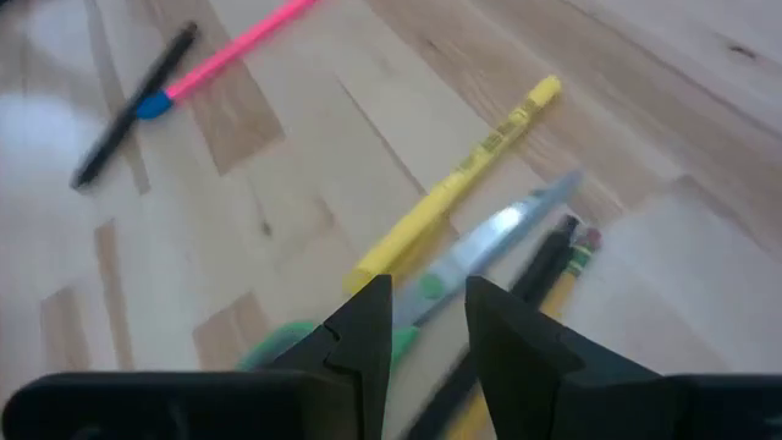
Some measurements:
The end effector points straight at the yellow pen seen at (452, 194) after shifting 0.017 meters to the right and 0.005 meters up.
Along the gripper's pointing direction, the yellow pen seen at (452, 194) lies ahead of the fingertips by 0.076 meters.
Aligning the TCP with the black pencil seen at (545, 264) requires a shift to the right.
